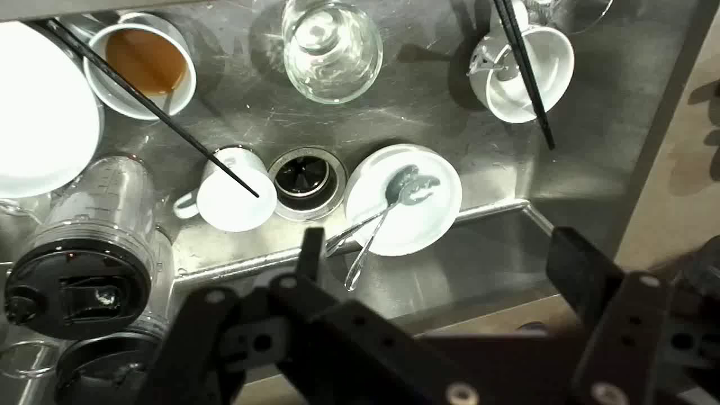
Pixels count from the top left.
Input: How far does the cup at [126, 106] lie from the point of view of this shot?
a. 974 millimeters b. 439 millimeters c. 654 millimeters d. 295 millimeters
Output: b
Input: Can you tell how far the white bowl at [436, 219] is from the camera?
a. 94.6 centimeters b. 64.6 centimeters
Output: b
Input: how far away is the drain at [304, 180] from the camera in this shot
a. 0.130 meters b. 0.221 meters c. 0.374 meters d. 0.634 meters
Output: d
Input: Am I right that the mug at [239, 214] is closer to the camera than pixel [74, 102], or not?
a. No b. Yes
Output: a
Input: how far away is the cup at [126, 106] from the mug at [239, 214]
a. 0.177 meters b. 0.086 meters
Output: a
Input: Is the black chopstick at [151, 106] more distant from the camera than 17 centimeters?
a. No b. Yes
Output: b
